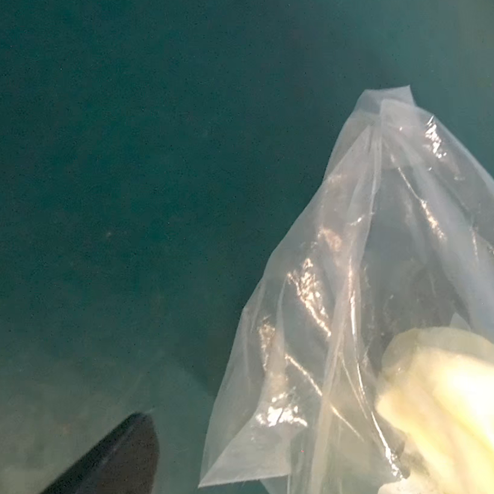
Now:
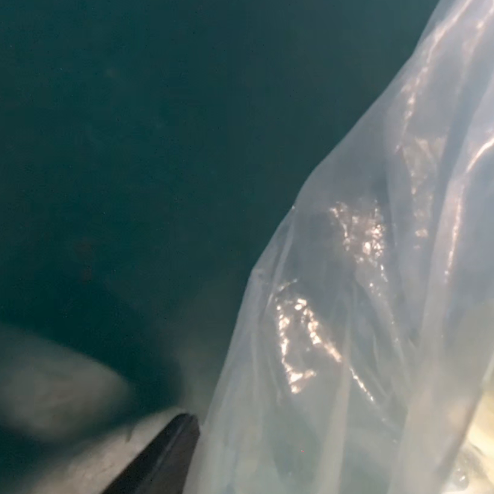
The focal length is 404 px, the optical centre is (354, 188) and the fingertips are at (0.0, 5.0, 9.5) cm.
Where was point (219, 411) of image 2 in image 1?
[225, 396]
